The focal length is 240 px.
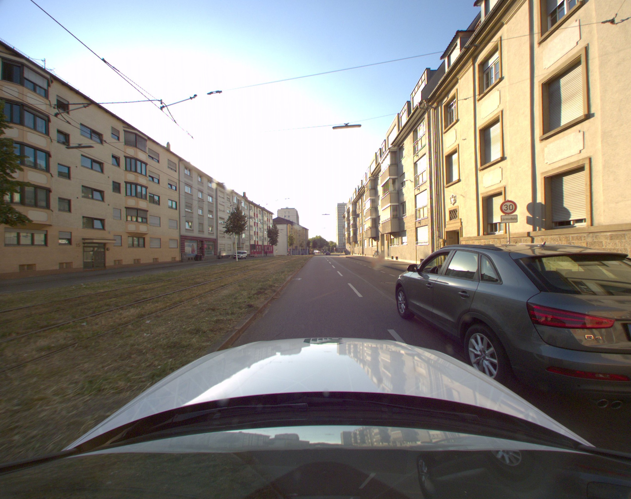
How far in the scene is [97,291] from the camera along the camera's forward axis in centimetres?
947

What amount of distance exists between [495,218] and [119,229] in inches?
1283

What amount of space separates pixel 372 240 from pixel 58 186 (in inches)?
1365

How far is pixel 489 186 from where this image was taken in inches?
450

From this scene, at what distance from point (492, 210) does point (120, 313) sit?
15.0 metres

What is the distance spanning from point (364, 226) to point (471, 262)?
41.1 meters

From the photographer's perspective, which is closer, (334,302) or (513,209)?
(334,302)

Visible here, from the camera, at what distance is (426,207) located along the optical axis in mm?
17786

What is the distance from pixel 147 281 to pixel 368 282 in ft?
37.1

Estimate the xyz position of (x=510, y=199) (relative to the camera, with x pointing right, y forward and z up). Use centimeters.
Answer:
(783, 968, 196)

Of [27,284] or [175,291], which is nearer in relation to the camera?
[175,291]

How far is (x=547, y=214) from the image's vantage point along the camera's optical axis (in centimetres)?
870

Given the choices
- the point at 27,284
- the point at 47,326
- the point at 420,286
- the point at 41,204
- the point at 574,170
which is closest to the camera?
the point at 420,286

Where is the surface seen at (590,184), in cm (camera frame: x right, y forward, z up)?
(824, 718, 191)

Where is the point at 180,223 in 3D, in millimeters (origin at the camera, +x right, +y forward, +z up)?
(-21037, 35486, 3590)

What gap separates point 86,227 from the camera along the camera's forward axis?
76.4 feet

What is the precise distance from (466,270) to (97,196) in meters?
31.6

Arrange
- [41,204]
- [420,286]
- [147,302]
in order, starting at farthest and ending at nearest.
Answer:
[41,204] → [147,302] → [420,286]

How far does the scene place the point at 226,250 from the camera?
51.6 metres

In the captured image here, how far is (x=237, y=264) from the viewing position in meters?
27.2

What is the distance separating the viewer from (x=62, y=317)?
559 cm

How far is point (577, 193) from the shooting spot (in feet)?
25.6

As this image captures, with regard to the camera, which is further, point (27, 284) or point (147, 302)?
point (27, 284)
